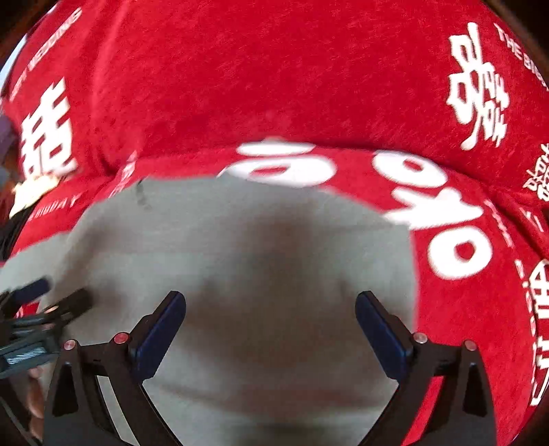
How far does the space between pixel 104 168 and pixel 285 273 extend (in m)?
0.430

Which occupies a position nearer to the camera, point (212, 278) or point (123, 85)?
point (212, 278)

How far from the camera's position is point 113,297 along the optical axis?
0.157 metres

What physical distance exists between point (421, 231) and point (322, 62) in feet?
0.670

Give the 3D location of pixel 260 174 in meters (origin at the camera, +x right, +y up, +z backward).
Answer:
(-0.011, 0.070, -0.245)

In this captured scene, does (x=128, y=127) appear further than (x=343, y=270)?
Yes

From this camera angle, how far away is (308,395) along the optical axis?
10.4cm

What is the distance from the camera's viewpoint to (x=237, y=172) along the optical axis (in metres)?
0.234

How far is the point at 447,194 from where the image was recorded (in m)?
0.208

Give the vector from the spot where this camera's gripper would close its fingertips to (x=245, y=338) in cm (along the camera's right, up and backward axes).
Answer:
(-1.8, -3.5, -0.3)

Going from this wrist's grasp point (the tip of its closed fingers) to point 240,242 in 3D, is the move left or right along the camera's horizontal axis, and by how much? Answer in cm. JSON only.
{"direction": "left", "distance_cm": 2.6}

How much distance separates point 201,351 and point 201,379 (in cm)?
2.1

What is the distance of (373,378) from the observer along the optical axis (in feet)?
0.337

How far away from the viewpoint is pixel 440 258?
0.509 ft

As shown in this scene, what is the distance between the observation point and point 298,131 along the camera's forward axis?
247mm

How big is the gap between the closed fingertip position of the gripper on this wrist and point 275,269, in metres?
0.033

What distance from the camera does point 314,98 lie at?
201 mm

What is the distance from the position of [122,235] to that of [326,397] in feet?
0.821

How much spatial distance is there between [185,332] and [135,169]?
299mm

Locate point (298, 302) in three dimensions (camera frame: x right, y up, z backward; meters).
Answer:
(0.020, -0.048, -0.144)

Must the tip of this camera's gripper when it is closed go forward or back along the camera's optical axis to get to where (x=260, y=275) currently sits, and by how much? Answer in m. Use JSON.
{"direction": "forward", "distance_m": 0.030}

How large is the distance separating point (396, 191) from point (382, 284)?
12.8cm

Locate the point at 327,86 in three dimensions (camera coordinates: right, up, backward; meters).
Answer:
(0.064, 0.162, -0.185)

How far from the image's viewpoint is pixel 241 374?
117mm

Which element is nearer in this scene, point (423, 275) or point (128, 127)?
point (423, 275)

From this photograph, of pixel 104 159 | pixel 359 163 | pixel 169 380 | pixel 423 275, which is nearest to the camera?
pixel 169 380

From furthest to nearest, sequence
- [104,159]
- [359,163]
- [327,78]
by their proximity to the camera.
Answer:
[104,159], [359,163], [327,78]
